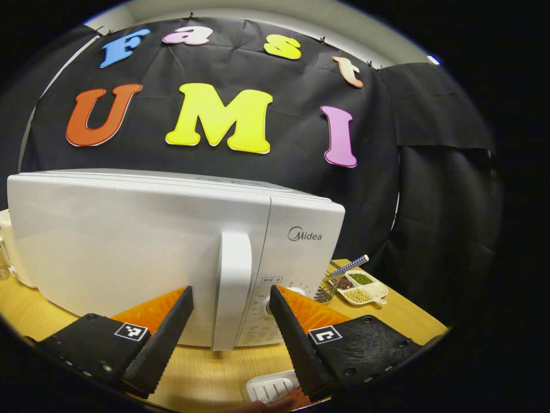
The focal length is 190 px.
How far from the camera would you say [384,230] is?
782 mm

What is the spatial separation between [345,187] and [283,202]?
62.2cm

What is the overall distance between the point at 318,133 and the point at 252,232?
0.621 m

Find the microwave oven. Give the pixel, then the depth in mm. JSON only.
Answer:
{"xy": [126, 246], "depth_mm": 102}

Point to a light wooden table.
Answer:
(200, 376)

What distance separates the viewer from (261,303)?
0.147 meters

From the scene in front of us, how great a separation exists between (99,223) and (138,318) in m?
0.087

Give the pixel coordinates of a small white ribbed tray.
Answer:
[272,386]

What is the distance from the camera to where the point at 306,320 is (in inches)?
3.62

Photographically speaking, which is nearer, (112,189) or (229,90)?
(112,189)

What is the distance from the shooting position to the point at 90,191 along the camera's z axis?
84 millimetres

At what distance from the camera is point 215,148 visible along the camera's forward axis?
52.5 cm

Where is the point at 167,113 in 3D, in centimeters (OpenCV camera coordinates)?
(-32.6, -34.8, 44.0)

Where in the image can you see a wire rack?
(328, 287)

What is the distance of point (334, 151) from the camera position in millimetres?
648

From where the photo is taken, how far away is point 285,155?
605 millimetres

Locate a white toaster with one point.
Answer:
[6,244]

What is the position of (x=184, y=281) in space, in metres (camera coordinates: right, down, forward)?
(-0.070, 0.070, 0.122)

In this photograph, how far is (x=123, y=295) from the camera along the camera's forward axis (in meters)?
0.105

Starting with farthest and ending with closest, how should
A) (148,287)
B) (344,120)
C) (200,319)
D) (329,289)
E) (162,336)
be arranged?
(344,120) → (329,289) → (200,319) → (148,287) → (162,336)

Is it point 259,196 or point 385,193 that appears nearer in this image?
point 259,196

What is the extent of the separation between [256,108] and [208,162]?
0.910 feet
